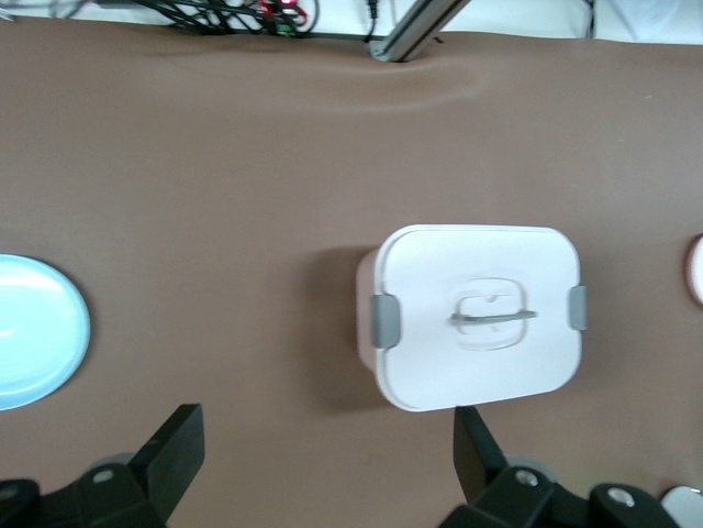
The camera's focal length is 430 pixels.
* **the spot at pixel (321, 440) distance from lens:** 64.8 cm
* **can see the box:** yes
